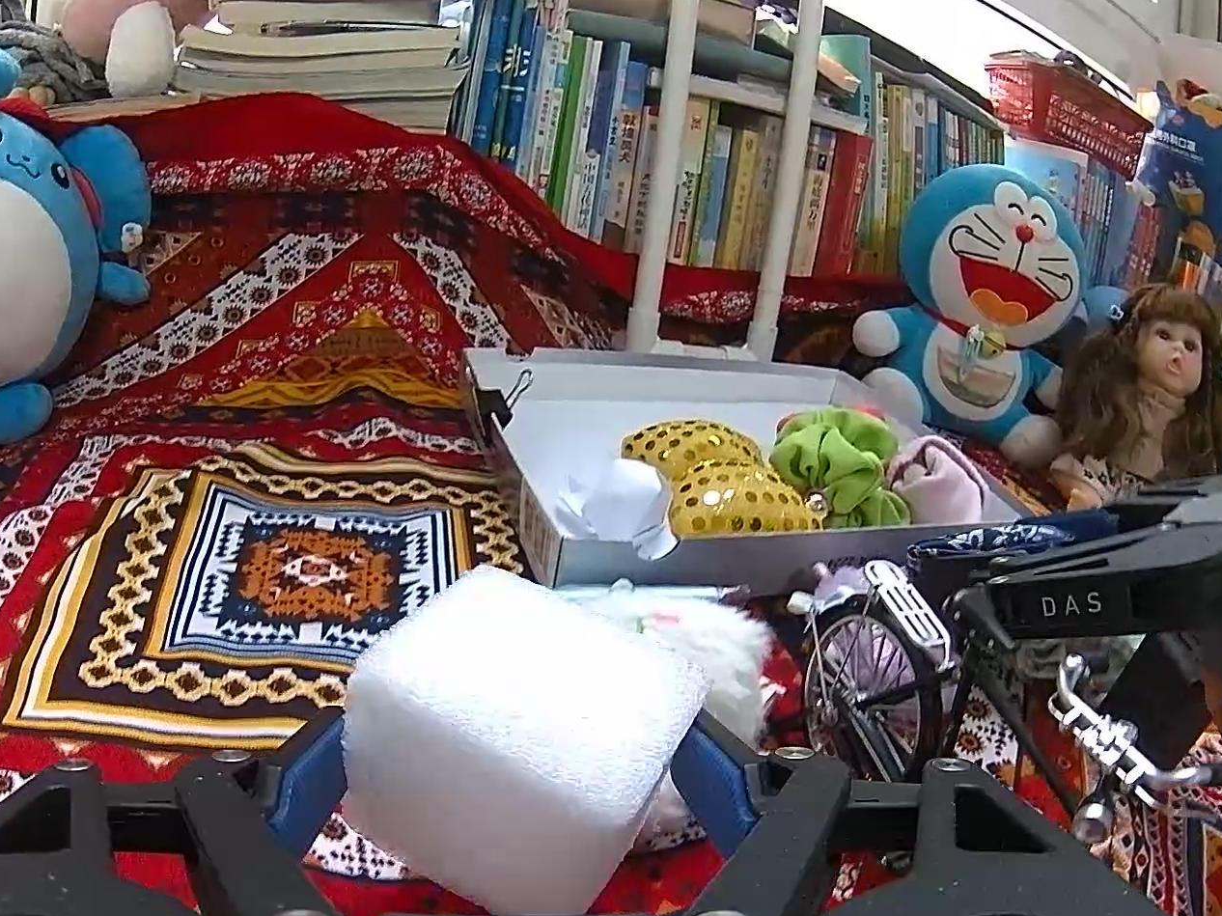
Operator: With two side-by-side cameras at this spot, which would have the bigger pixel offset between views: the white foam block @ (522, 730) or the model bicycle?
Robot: the white foam block
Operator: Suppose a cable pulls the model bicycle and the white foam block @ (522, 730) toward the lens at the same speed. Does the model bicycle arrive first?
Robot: no
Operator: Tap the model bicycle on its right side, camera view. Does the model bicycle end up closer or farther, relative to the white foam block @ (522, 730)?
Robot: closer
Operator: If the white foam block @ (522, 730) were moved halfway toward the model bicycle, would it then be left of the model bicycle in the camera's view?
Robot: yes
